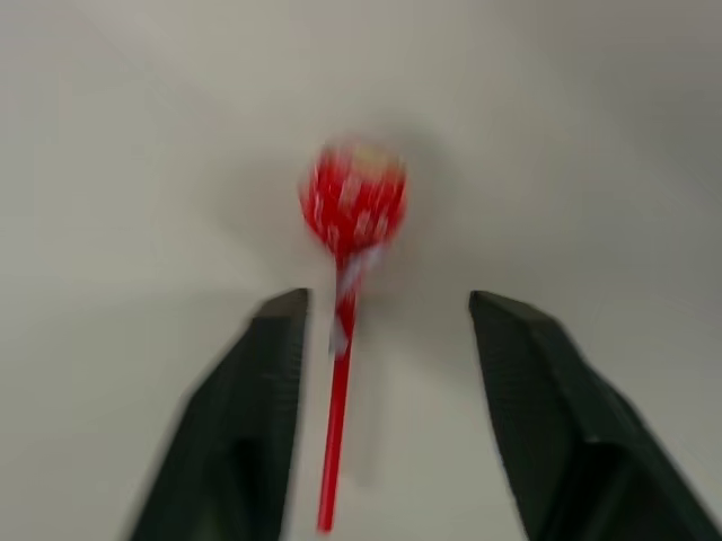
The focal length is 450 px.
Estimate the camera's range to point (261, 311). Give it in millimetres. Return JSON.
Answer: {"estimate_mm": 85}
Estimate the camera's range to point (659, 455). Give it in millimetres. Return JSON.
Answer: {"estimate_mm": 64}
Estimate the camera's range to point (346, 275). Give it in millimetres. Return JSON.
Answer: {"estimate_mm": 106}
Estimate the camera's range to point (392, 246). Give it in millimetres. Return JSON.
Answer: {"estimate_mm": 112}
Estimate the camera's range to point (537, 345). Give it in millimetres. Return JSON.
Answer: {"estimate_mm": 72}
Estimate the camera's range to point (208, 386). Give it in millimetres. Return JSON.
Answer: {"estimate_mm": 71}
